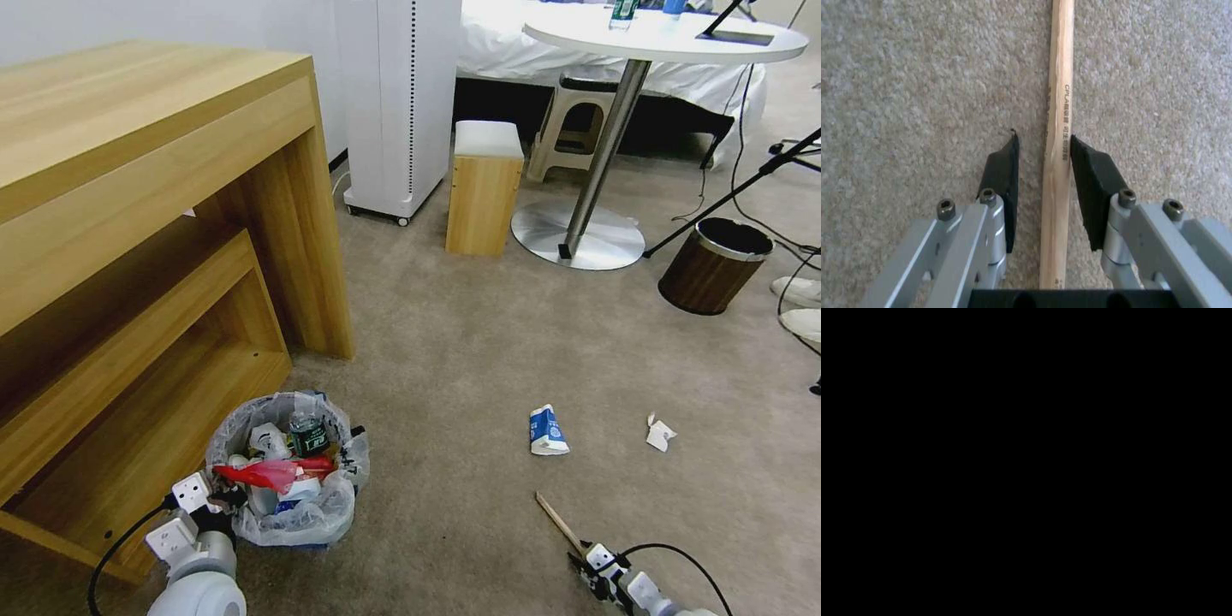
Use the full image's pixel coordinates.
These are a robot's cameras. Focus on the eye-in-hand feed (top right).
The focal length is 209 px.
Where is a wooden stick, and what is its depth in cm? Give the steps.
Pixel: (1057, 128)
Opposite edges: (1046, 143), (1069, 144)
Apparent size = √((1069 − 1046)² + (144 − 143)²) = 23 px
True size ≈ 1.4 cm
Depth = focal length × true size ÷ apparent size = 209 × 1.4 ÷ 23 = 12.7 cm
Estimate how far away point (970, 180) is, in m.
0.114
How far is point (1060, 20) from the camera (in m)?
0.138
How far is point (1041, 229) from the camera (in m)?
0.120
